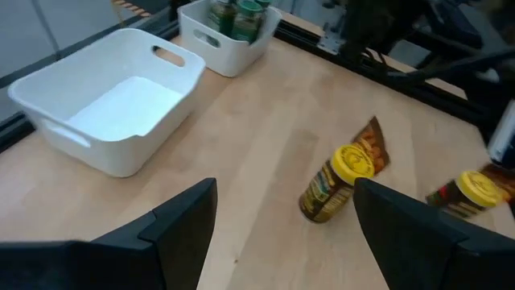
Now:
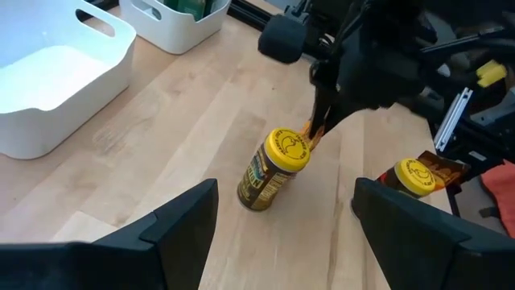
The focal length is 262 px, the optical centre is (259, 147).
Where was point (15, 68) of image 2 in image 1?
[105, 99]
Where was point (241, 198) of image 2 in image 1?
[303, 211]
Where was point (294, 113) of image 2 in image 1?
[343, 128]
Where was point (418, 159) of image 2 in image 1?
[481, 172]
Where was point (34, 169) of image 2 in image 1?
[128, 186]
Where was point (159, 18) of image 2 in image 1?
[218, 46]
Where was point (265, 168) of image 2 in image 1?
[333, 183]
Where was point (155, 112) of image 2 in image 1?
[219, 132]
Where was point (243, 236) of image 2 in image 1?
[308, 247]
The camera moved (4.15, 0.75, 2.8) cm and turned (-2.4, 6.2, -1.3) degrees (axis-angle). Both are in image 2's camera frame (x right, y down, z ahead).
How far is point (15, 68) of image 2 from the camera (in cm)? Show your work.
Same point in image 1: (105, 99)
Lens distortion: small
With the camera's turn undone = (105, 99) rotated by (2.4, -6.2, 1.3) degrees = (64, 79)
Disparity in x = 64 - 15 = 49 px
Pixels from centre = 64 - 259 = -195 px
Depth = (focal length * move right - pixels from centre * move ahead) / disparity = (262 * 4.15 - (-195) * 2.8) / 49 = (1087.3 - (-546)) / 49 = 1633.3 / 49 = 33.3 cm
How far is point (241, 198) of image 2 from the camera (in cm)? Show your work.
Same point in image 1: (303, 211)
Lens distortion: small
With the camera's turn undone = (303, 211) rotated by (2.4, -6.2, 1.3) degrees = (273, 199)
Disparity in x = 273 - 241 = 32 px
Pixels from centre = 273 - 259 = 14 px
Depth = (focal length * move right - pixels from centre * move ahead) / disparity = (262 * 4.15 - 14 * 2.8) / 32 = (1087.3 - 39.2) / 32 = 1048.1 / 32 = 32.8 cm
